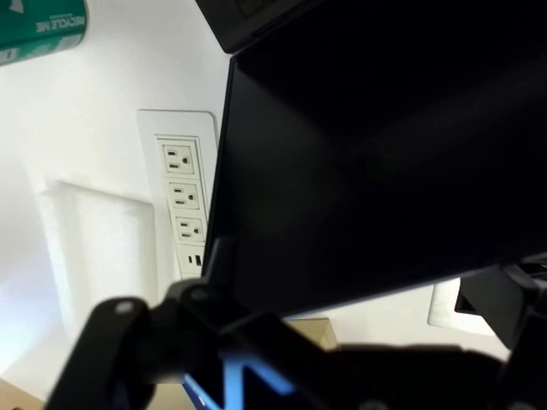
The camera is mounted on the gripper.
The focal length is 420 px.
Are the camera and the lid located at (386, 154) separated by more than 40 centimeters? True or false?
False
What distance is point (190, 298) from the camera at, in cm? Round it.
Around 11 centimeters
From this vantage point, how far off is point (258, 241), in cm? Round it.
Around 19 centimeters
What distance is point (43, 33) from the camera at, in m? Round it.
Around 0.30 meters
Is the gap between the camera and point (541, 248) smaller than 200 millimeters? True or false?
True
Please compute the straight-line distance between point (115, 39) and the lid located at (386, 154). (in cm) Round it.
Around 27 centimeters
